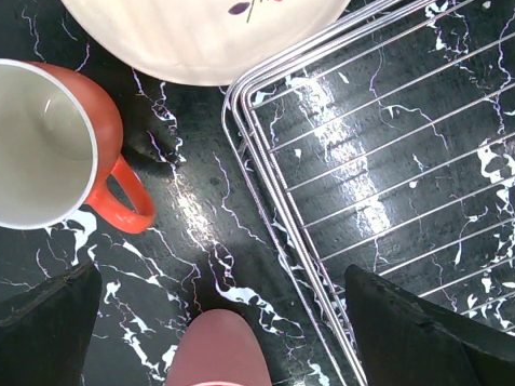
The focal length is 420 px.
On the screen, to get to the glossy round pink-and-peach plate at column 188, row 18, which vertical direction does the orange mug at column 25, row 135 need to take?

Up.

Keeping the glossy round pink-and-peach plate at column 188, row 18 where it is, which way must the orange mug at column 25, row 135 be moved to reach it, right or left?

Right.

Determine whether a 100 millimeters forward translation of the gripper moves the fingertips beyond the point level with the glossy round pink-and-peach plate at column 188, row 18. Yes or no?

No.

